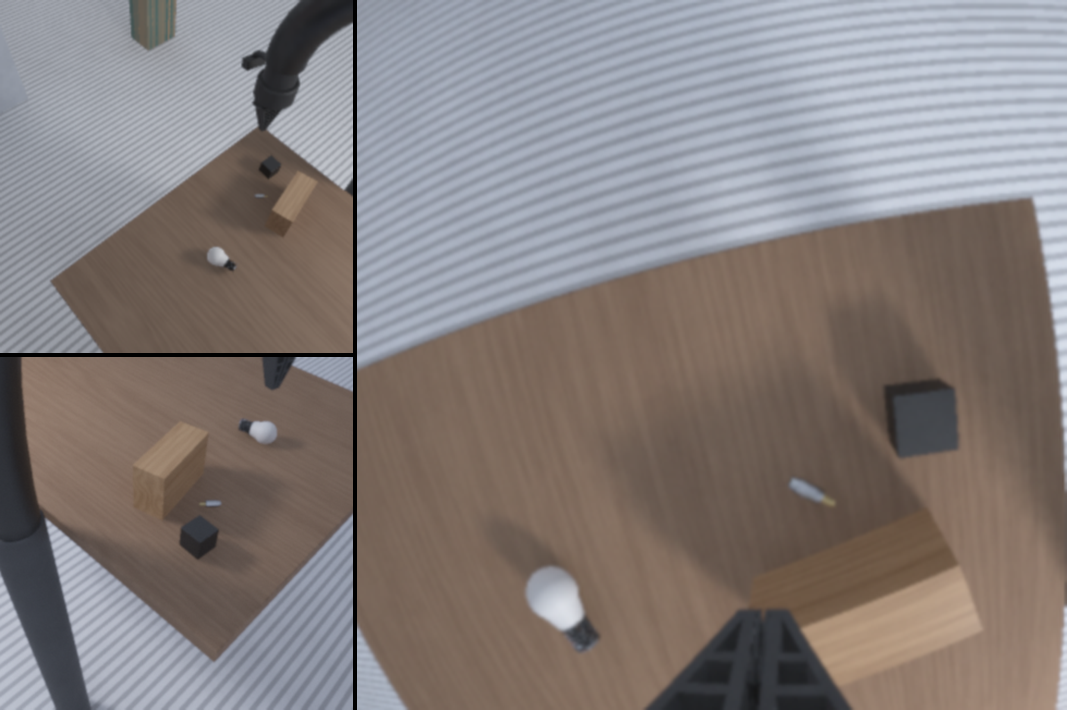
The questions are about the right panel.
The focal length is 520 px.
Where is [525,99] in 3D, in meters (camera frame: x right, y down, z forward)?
(-0.462, -0.618, 1.123)

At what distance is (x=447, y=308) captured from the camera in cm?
121.9

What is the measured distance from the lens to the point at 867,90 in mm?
1000

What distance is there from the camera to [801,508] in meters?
0.359

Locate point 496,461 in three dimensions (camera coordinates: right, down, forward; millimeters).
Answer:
(-175, 80, 395)

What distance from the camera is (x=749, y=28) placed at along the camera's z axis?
3.356 feet

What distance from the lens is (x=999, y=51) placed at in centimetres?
93.2

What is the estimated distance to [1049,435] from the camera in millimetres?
322

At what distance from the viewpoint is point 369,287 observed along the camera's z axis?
125.8 cm

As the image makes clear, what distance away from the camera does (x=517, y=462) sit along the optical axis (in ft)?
1.284

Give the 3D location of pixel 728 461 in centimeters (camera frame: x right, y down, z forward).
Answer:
(1.1, 7.4, 36.3)

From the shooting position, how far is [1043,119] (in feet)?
3.069
